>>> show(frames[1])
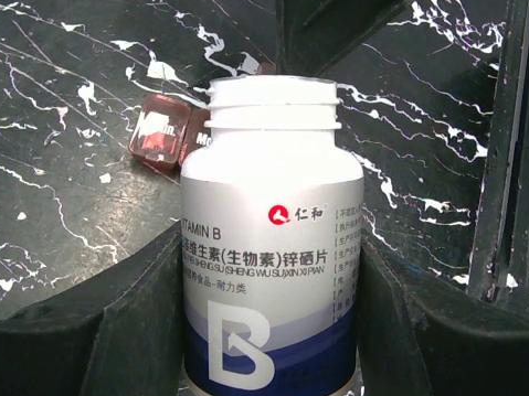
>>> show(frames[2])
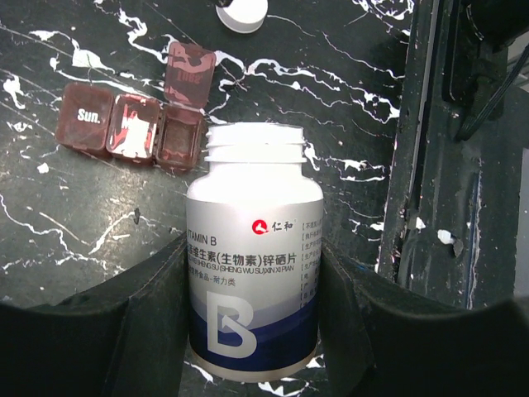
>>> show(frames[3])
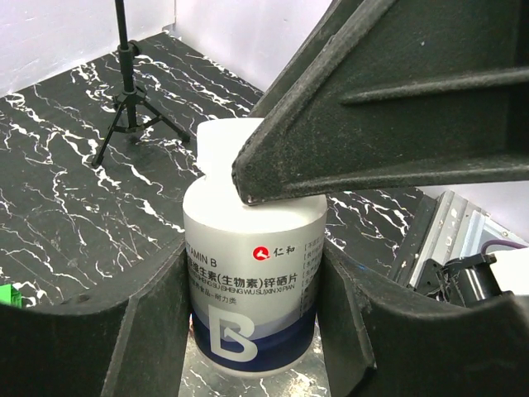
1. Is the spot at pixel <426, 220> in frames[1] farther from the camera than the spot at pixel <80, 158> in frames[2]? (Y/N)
Y.
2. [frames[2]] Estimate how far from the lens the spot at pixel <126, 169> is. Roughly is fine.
0.22 m.
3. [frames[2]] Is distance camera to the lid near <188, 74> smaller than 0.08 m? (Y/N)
N.
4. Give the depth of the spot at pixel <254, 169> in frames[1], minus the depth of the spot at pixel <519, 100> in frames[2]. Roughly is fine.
-0.24 m.
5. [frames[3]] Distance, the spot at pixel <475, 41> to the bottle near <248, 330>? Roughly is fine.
0.10 m.
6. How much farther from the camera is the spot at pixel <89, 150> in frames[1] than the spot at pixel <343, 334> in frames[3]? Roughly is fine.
0.17 m.
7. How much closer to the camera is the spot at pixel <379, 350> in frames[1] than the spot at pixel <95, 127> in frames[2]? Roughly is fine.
0.09 m.
